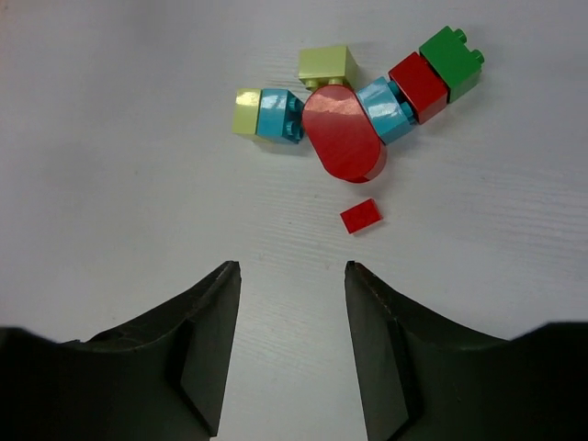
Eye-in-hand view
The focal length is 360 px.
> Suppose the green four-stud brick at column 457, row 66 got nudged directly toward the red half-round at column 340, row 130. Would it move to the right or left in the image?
left
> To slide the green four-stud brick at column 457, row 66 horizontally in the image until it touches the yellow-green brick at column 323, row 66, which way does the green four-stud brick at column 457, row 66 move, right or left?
left
